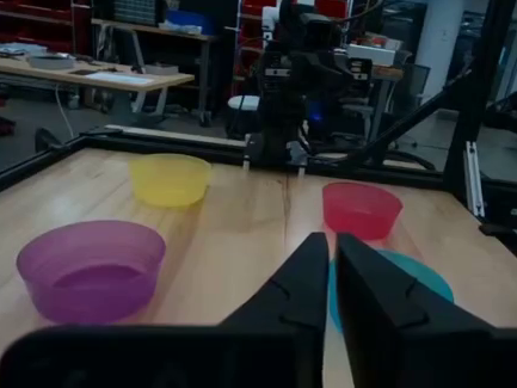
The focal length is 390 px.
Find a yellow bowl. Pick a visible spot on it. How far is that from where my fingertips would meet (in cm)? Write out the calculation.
Where the fingertips would meet: at (338, 255), depth ≈ 11.0 cm
Yellow bowl: at (171, 176), depth ≈ 58.2 cm
Ahead = object depth - fingertip depth = 58.2 - 11.0 = 47.2 cm
Right of the fingertips ≈ -20.7 cm
Down from the fingertips ≈ -3.6 cm
Straight-line distance = sqrt(ahead^2 + right^2 + down^2) = sqrt(47.2^2 + (-20.7)^2 + (-3.6)^2) = 51.7 cm
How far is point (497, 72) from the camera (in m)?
0.716
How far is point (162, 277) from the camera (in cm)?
39.4
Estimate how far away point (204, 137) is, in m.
0.850
